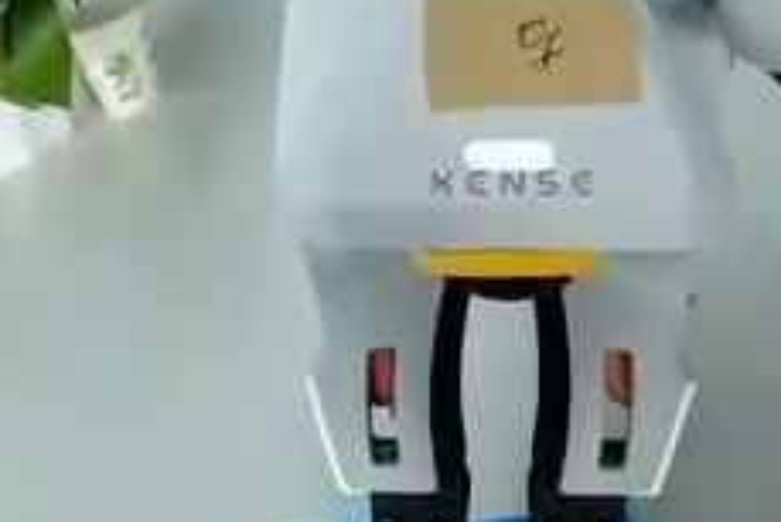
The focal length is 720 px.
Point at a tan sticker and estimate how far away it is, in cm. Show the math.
Location: (526, 42)
Edge pixels: (423, 51), (638, 41)
Span in pixels = sqrt((638 - 423)^2 + (51 - 41)^2) = 215 px
Physical span: about 2.6 cm
Distance from the camera = focal length * physical span / span in pixels = 720 * 2.6 / 215 = 8.7 cm
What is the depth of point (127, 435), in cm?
29.0
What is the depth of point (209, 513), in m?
0.262
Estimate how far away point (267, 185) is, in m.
0.414
